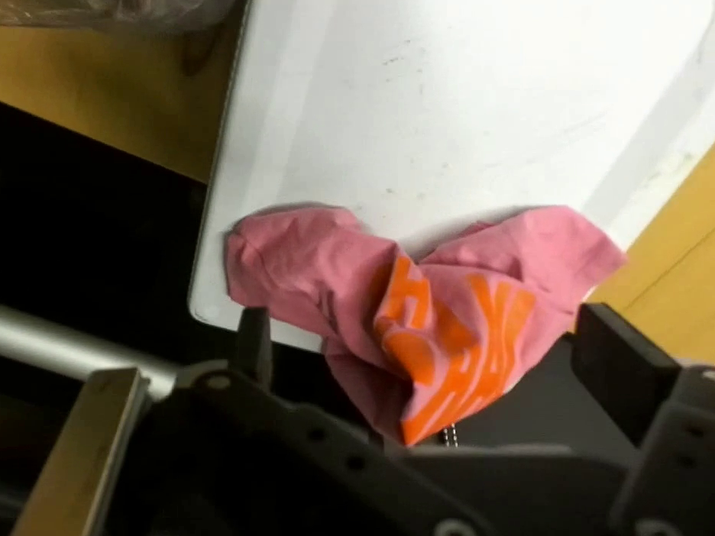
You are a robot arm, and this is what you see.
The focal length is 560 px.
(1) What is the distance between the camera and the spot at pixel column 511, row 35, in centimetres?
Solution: 29.9 cm.
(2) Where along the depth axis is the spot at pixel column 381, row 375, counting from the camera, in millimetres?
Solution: 362 mm.
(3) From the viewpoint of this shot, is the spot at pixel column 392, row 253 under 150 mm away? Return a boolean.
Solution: False
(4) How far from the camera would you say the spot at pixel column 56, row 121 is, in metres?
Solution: 0.488 m.
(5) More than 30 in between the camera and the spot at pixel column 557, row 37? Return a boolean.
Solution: False
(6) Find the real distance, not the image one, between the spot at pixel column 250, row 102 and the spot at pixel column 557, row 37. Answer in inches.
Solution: 6.5 in.
